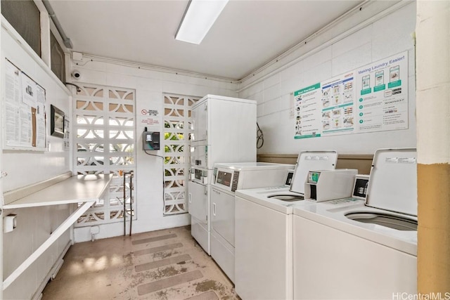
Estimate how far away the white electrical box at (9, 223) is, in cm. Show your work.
Edge pixels: (9, 214), (9, 232)
Actual size ≈ 11.0 cm
Size in pixels = 232 - 214 = 18 px
Focal length ≈ 200 px
Distance from the camera = focal length * actual size / size in pixels = 200 * 11.0 / 18 = 122.2 cm
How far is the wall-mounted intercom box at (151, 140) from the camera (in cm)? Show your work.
Edge pixels: (151, 131), (151, 150)
Actual size ≈ 30.2 cm
Size in pixels = 150 - 131 = 19 px
Distance from the camera = focal length * actual size / size in pixels = 200 * 30.2 / 19 = 317.9 cm
